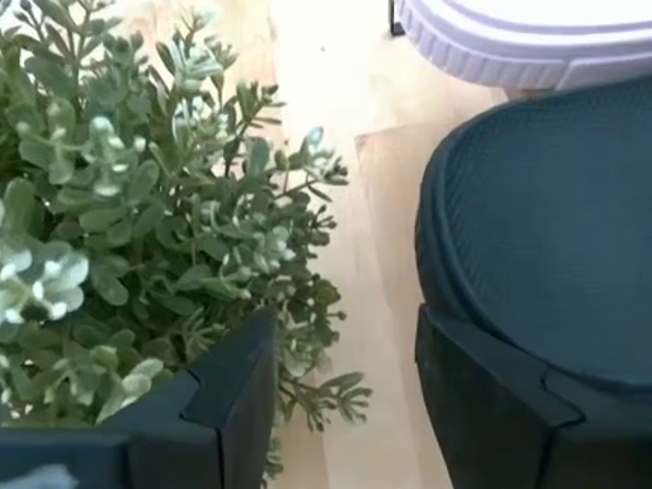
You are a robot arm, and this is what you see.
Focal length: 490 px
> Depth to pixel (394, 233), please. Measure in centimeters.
30.0cm
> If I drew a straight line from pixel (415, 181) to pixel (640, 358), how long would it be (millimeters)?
224mm
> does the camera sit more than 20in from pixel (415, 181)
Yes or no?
No
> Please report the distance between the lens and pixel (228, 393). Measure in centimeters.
6.6cm
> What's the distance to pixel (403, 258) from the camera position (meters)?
0.293m
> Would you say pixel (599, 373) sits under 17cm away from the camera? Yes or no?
Yes
